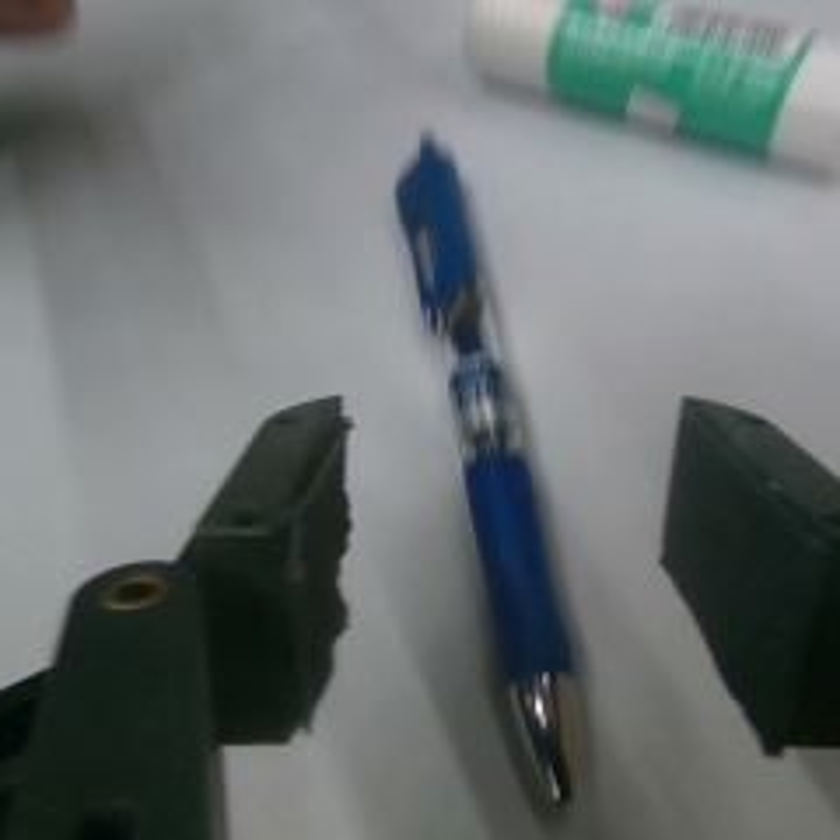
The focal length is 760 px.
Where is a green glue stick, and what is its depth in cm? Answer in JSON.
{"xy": [684, 57], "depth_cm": 16.6}
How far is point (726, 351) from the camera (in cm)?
14.8
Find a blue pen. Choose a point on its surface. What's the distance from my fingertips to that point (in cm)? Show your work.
Where the fingertips would meet: pixel (493, 463), depth ≈ 11.2 cm
Blue pen: pixel (488, 456), depth ≈ 13.2 cm
Ahead = object depth − fingertip depth = 13.2 − 11.2 = 2.0 cm
Right of the fingertips ≈ 0.1 cm
Down from the fingertips ≈ 0.0 cm
Distance = √(ahead² + right² + down²) = √(2.0² + 0.1² + 0.0²) = 2.0 cm
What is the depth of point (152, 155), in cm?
21.5
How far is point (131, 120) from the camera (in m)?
0.227
